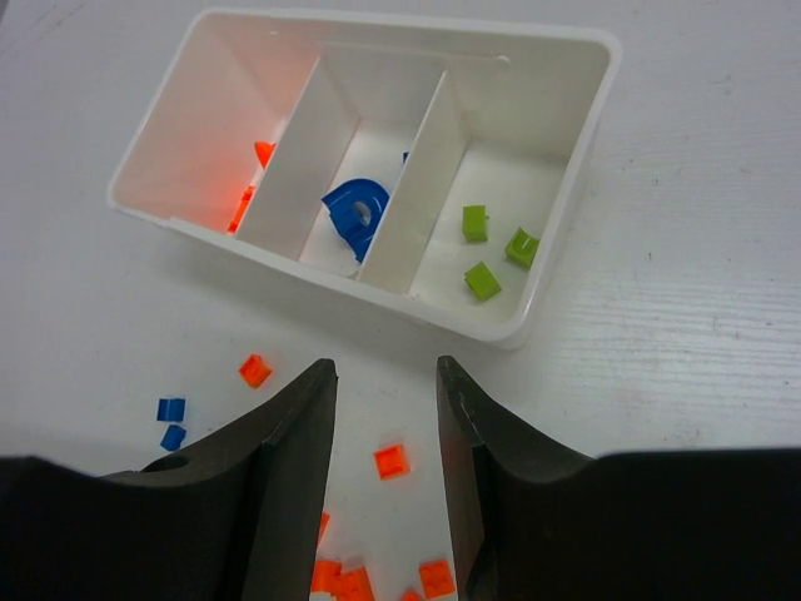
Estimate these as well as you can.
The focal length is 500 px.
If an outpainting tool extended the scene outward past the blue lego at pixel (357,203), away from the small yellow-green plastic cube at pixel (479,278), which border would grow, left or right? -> Left
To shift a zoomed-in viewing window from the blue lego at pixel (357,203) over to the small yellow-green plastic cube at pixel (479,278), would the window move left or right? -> Right
